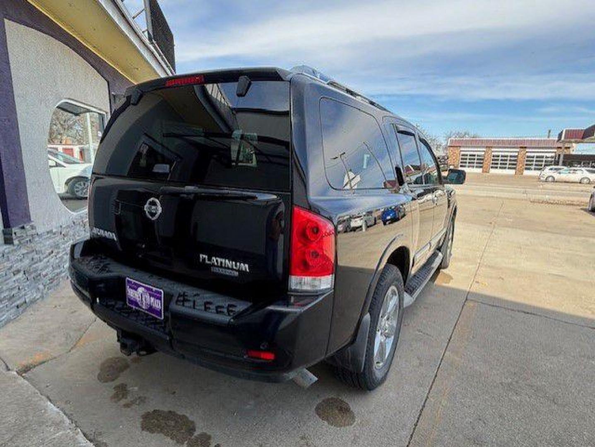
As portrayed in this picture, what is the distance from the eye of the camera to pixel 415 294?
10.7 feet

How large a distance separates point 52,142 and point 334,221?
449cm

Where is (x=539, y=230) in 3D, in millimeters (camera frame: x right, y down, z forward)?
(5826, 174, 8812)

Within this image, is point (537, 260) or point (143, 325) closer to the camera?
point (143, 325)

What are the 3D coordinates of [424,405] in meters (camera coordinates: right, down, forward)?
(0.85, 1.22, 2.45)

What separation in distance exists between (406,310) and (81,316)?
3.28 metres

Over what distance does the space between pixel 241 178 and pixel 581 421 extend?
2.62 m

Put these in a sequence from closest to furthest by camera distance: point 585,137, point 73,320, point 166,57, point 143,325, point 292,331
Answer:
point 292,331 → point 143,325 → point 73,320 → point 166,57 → point 585,137

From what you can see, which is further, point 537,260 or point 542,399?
point 537,260

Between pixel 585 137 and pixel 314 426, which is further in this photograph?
pixel 585 137

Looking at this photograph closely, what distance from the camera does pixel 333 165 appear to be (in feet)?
6.57

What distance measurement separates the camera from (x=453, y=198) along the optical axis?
536 cm

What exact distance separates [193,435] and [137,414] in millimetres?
419

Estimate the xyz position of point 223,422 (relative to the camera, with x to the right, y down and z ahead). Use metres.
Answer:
(-0.45, 1.22, 2.24)

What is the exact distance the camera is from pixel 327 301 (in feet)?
5.99

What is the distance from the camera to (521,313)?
397cm

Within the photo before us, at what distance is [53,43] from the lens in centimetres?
444

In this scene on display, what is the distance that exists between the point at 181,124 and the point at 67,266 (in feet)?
11.2

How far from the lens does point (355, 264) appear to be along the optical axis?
2.02 m

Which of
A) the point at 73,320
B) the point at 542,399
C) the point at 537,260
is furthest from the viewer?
the point at 537,260

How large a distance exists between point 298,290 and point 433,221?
2651mm

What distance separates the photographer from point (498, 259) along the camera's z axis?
6.11 metres

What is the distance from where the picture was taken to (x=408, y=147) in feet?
11.3
